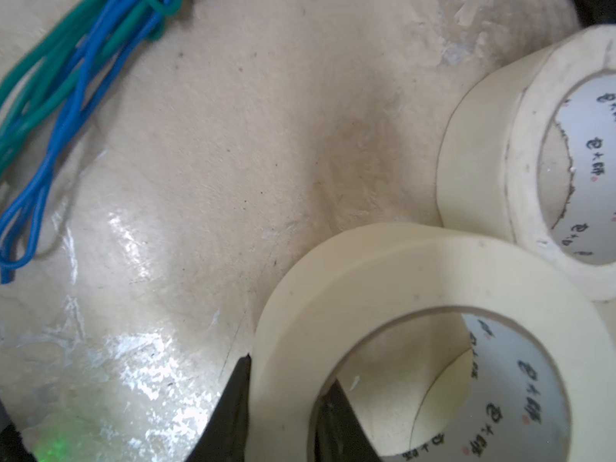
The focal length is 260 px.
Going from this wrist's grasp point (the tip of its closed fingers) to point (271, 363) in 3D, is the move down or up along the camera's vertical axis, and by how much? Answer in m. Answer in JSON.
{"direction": "up", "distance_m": 0.017}

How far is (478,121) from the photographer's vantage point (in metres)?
0.127

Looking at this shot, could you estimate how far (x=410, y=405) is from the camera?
0.505ft

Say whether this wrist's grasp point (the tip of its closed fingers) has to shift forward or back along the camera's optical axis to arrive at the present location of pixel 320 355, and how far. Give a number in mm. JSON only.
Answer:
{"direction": "back", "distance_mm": 27}

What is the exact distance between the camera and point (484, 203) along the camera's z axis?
0.398 ft

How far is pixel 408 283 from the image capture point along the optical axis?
7.0 centimetres

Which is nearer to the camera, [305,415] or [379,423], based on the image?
[305,415]

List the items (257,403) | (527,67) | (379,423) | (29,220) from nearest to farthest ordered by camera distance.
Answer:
(257,403) < (29,220) < (527,67) < (379,423)

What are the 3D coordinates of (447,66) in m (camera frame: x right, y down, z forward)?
(0.072, -0.081, 0.141)

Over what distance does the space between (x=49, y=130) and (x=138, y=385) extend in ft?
0.353

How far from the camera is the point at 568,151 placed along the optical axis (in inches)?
6.67

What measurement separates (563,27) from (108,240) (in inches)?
10.34

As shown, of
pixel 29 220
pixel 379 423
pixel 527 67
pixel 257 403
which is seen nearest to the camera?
pixel 257 403

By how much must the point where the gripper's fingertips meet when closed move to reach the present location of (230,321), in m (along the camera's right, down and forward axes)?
(-0.029, -0.009, 0.025)

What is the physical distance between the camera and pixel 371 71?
0.130 m

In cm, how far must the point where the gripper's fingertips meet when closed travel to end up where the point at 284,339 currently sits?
3.7

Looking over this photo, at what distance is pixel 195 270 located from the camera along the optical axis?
0.114 meters

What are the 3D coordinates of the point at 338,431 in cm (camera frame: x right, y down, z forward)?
(0.7, 4.6, 6.4)

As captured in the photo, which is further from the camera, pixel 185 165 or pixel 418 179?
pixel 418 179

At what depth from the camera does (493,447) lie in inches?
3.92

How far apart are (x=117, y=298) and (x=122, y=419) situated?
0.053 meters

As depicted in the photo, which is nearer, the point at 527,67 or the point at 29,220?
the point at 29,220

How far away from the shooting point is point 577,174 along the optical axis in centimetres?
17.1

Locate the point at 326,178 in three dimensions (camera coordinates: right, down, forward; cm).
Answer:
(0.9, -2.4, 12.8)

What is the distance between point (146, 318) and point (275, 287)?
2.34 inches

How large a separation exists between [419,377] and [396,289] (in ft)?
0.369
